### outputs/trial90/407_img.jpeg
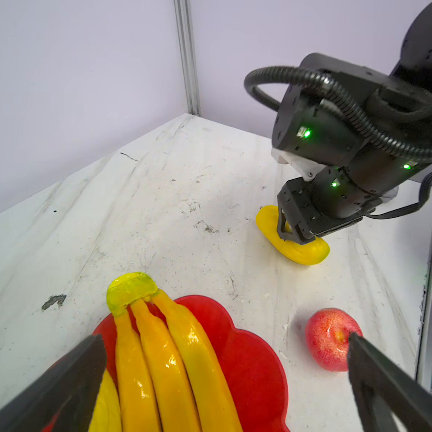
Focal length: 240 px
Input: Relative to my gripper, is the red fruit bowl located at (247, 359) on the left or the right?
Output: Right.
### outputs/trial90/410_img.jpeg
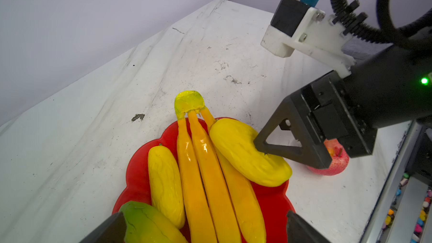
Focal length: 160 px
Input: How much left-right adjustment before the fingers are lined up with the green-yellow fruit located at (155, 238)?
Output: Left: 0.058 meters.
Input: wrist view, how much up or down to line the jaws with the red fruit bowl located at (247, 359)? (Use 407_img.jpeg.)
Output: Down: 0.159 meters.
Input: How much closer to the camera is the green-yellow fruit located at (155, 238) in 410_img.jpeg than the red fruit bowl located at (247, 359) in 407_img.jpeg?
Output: 0.073 meters.
